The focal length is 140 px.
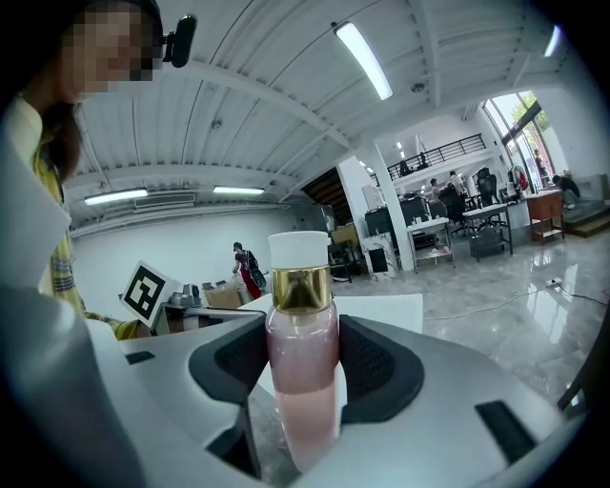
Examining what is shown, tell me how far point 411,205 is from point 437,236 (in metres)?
0.782

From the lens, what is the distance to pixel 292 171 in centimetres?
338.6

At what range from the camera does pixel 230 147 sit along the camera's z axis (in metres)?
1.943

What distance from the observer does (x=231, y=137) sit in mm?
1752

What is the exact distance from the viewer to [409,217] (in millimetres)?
2456

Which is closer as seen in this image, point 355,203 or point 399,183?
point 355,203

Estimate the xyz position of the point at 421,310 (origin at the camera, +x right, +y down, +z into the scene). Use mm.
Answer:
(526, 294, 521)

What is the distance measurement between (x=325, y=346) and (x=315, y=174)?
12.300 ft

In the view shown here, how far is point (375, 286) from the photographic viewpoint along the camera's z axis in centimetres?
225.5

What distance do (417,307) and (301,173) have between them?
3.791 m

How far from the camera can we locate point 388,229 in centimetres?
281.9

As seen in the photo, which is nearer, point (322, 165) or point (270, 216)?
point (322, 165)

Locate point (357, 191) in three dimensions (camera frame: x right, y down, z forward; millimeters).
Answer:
(1389, -1471, 3612)

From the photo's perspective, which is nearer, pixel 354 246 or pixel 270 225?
pixel 354 246

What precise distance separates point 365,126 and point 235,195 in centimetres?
359.4

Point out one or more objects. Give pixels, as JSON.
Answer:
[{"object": "bottle", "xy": [301, 376]}]

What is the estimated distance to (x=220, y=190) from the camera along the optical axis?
249.7 cm

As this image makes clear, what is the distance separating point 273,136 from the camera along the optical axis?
205.2 cm
